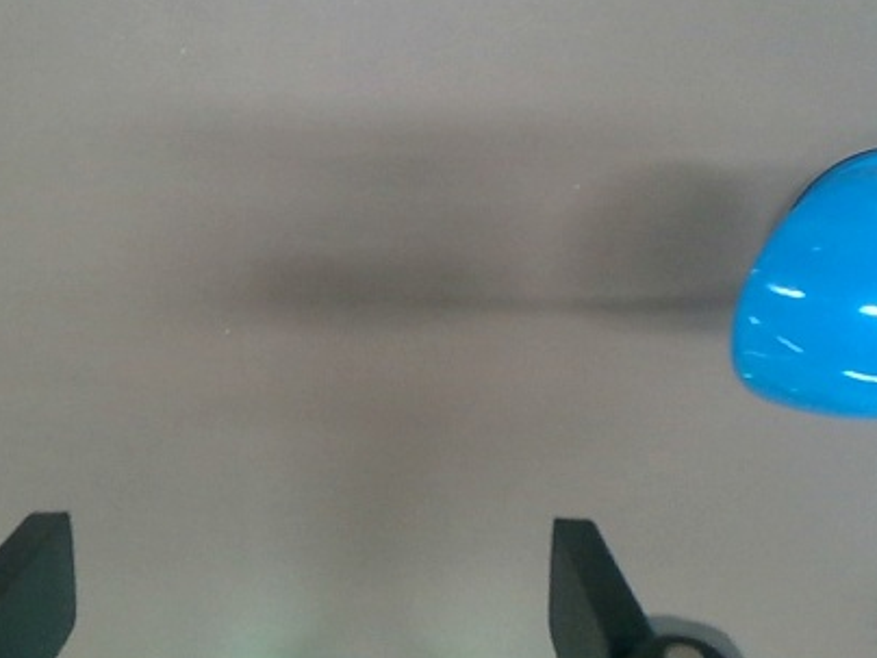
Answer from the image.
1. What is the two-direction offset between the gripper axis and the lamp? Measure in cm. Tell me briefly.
Go 20.7 cm right and 1.1 cm up.
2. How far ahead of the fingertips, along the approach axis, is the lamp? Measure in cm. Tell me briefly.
16.1 cm forward.
